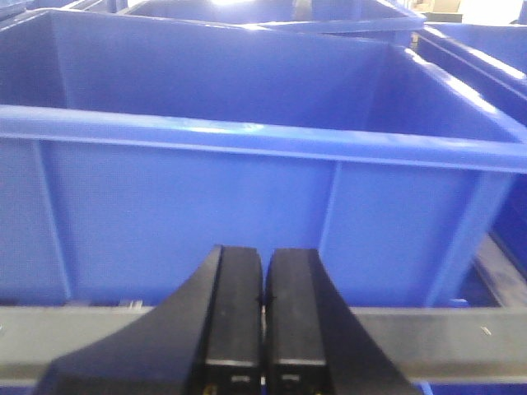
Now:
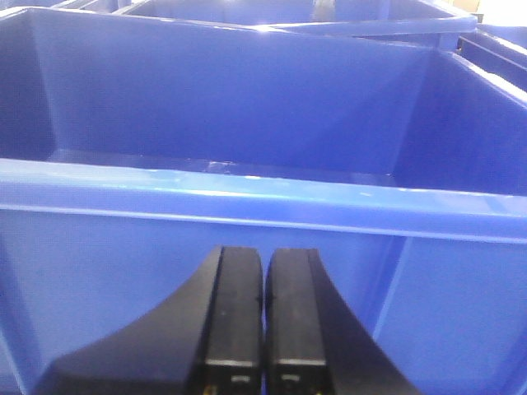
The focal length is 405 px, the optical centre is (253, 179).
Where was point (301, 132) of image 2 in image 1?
[280, 115]
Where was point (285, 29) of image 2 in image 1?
[266, 27]
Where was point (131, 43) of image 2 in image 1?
[135, 37]
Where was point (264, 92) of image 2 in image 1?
[248, 80]
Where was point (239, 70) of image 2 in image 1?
[226, 60]
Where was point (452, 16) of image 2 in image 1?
[405, 16]
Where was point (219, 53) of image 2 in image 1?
[210, 46]
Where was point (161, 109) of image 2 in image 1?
[160, 93]
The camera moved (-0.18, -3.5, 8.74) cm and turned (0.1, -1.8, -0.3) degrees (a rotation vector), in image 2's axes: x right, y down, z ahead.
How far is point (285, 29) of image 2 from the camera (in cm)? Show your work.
Match in image 1: (266, 27)
Lens distortion: small
Corrected for the turn = (266, 27) rotated by (-0.1, 1.8, 0.3) degrees = (280, 28)
Parallax in x = 280 - 285 = -5 px, too small to triangulate
Estimated depth: about 47.0 cm
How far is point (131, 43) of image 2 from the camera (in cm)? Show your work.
Match in image 1: (135, 37)
Lens distortion: small
Corrected for the turn = (135, 37) rotated by (-0.1, 1.8, 0.3) degrees = (149, 38)
Parallax in x = 149 - 131 = 18 px
Pixels from centre = 149 - 253 = -104 px
Depth = (focal length * move right - pixels from centre * move ahead) / parallax = (405 * (-0.18) - (-104) * 8.74) / 18 = (-72.9 - (-908.96)) / 18 = 836.06 / 18 = 46.4 cm
